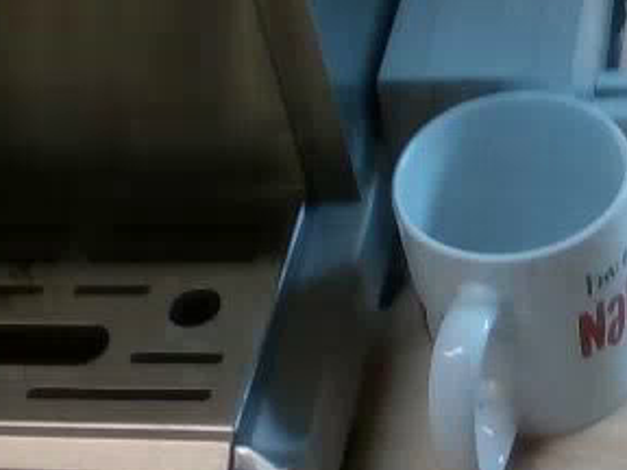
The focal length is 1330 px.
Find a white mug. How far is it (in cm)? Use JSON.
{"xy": [525, 264], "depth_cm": 42.1}
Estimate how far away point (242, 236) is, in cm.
49.8
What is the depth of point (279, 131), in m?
0.494
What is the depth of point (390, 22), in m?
0.550
